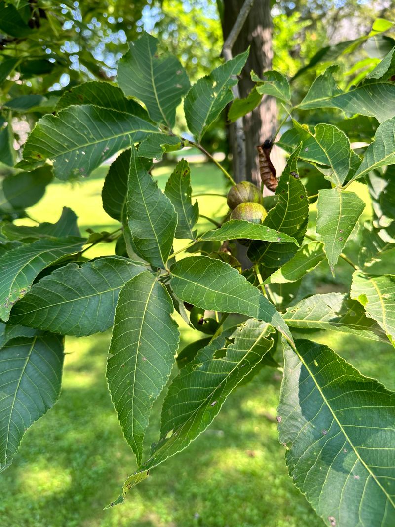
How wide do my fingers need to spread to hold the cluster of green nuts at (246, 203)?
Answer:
about 0.036 metres
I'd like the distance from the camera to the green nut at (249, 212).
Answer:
about 0.543 metres
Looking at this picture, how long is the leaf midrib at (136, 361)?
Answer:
about 0.129 metres
